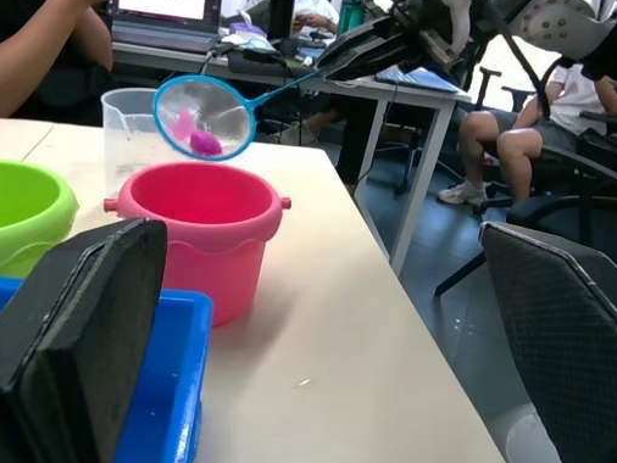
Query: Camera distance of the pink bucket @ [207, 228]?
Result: Looks like 323 mm.
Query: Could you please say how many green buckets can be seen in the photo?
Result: One green bucket
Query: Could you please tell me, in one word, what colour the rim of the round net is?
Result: Blue
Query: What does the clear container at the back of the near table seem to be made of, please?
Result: Clear plastic
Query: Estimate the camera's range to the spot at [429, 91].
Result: Depth: 1313 mm.
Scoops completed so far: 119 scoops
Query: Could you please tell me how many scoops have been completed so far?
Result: 119 scoops
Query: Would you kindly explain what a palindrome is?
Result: A palindrome is a word or phrase that reads the same forwards and backwards.
